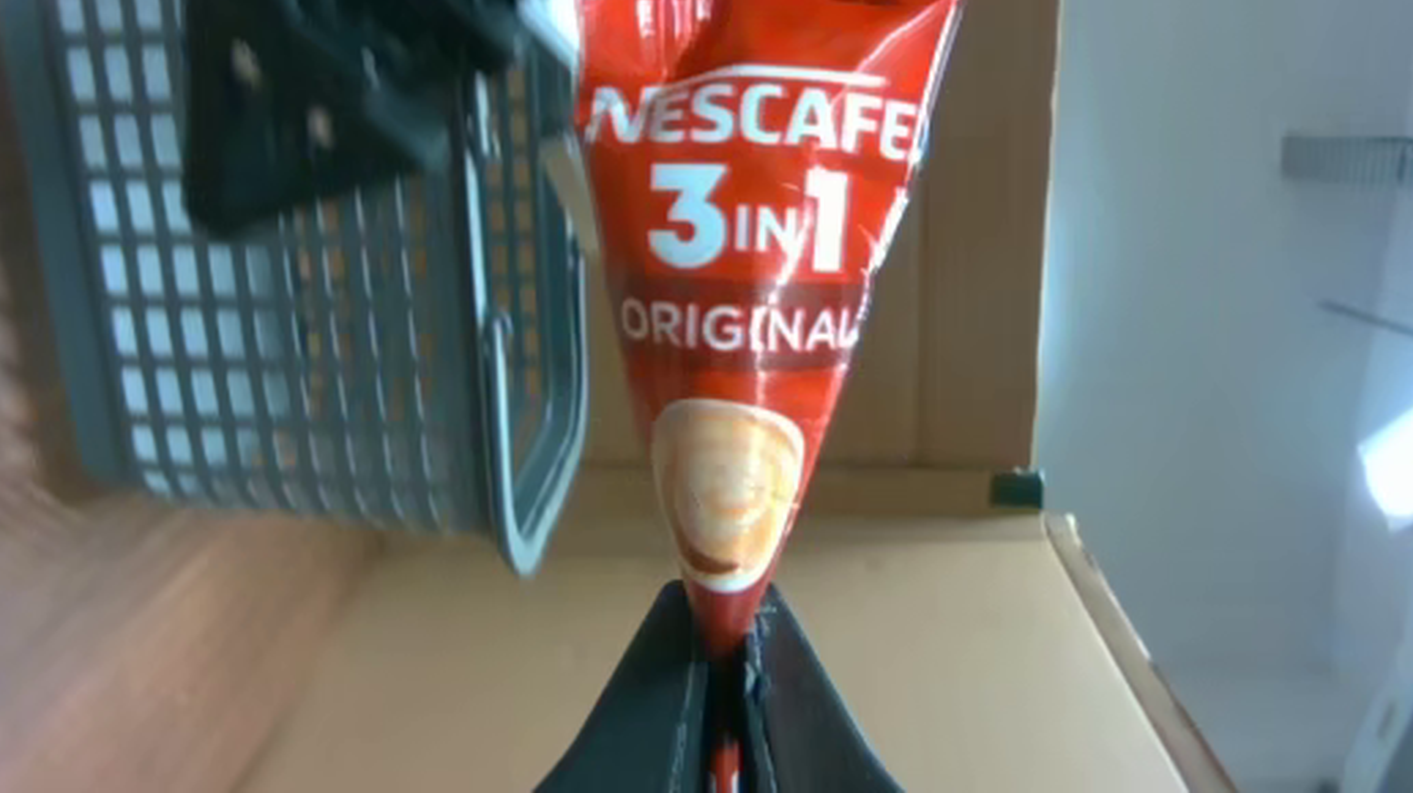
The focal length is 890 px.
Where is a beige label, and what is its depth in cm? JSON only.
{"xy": [728, 449], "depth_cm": 7.4}
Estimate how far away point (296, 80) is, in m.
0.208
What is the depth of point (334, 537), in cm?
88.4
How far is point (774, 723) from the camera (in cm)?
6.3
